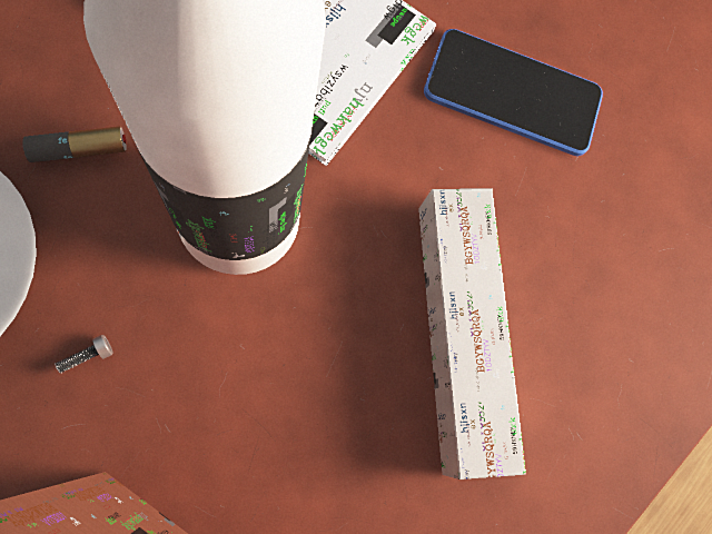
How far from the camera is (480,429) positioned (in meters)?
0.40

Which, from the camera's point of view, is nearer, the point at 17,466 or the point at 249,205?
the point at 249,205

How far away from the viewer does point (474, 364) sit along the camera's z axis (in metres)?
0.41

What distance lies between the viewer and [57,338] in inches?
16.48

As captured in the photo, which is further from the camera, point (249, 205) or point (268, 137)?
point (249, 205)

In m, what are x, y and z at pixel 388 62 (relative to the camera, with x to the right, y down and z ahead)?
(0.026, -0.161, 0.492)

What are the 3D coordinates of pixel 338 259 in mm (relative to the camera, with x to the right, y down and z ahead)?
(-13, -5, 458)

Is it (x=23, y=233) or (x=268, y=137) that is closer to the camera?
(x=268, y=137)

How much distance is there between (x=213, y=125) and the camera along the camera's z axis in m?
0.23

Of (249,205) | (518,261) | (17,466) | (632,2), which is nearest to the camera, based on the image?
(249,205)

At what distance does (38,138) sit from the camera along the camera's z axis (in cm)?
43.2

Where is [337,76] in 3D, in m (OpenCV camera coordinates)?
(-0.014, -0.147, 0.483)

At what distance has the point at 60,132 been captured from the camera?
0.44 meters

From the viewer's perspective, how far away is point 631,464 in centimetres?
44.9

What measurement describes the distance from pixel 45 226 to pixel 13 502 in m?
0.23

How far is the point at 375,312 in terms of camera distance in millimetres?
452

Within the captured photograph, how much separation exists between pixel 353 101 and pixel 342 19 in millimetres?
72

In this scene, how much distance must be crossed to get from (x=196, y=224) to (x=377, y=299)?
15.9 cm

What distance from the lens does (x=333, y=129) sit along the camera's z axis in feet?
1.55

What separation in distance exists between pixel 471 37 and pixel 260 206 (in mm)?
284

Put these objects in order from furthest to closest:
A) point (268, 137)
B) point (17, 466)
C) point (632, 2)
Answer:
point (632, 2) → point (17, 466) → point (268, 137)

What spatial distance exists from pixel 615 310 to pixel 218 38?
38.2 centimetres

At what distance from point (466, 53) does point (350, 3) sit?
101 mm
